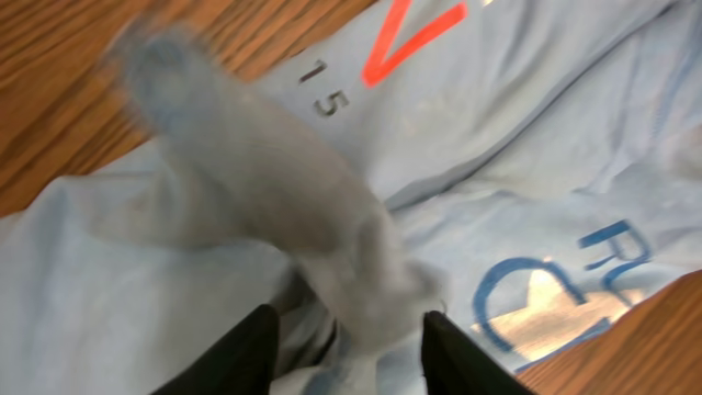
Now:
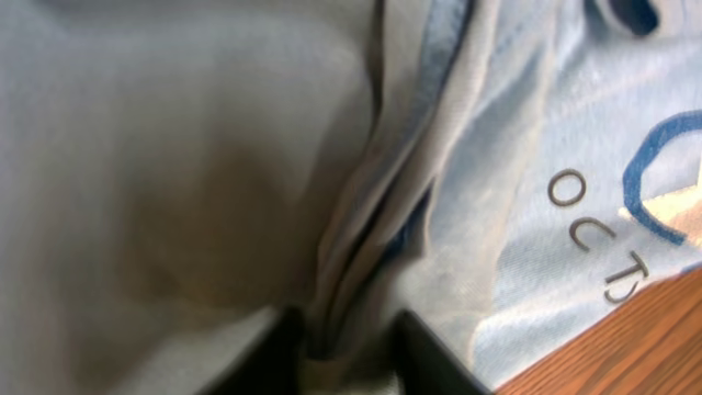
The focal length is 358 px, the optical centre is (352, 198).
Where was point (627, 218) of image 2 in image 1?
[478, 332]
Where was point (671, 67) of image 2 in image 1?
[495, 229]
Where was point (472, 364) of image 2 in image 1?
out of view
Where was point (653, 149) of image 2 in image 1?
[491, 283]
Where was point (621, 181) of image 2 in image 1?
[471, 305]
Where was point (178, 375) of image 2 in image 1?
out of view
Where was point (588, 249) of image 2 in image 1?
hidden
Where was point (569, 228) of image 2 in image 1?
hidden
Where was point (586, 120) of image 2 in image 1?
[439, 265]
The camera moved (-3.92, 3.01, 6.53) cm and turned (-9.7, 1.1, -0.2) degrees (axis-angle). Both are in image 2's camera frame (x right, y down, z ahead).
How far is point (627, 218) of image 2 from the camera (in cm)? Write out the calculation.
Same point in image 1: (478, 332)
Lens distortion: small
Corrected for the turn = (478, 332) rotated by (9.7, -1.1, 0.2) degrees = (464, 266)
Shift in x = 464 − 627 = -163 px
Pixels from centre = 464 − 352 = 112 px
Depth = (focal length × move right − pixels from centre × move ahead) / shift = (358 × (-3.92) − 112 × 6.53) / (-163) = (-1403.36 − 731.36) / (-163) = -2134.72 / (-163) = 13.1 cm
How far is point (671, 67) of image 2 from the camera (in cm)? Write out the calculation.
Same point in image 1: (495, 229)
Lens distortion: small
Corrected for the turn = (495, 229) rotated by (9.7, -1.1, 0.2) degrees = (487, 169)
Shift in x = 487 − 671 = -184 px
Pixels from centre = 487 − 352 = 135 px
Depth = (focal length × move right − pixels from centre × move ahead) / shift = (358 × (-3.92) − 135 × 6.53) / (-184) = (-1403.36 − 881.55) / (-184) = -2284.91 / (-184) = 12.4 cm
